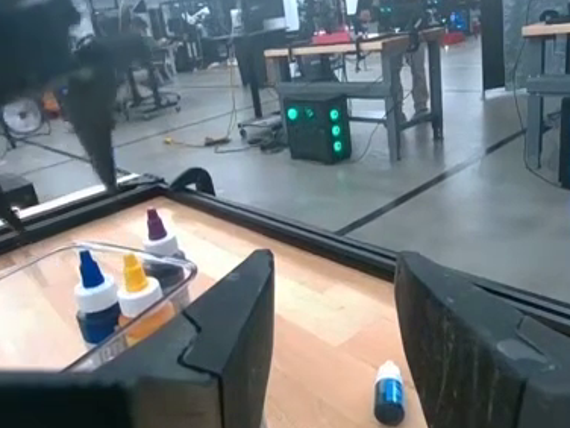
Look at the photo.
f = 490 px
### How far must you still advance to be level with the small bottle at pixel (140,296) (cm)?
17.4 centimetres ahead.

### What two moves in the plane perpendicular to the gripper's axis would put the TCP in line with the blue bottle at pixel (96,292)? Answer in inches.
Move 5.3 inches left and 4.5 inches down.

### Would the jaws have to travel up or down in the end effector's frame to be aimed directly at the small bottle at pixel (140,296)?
Move down.

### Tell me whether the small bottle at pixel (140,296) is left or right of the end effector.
Should be left.

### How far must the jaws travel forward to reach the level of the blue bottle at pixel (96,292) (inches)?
I'd say 7.1 inches.

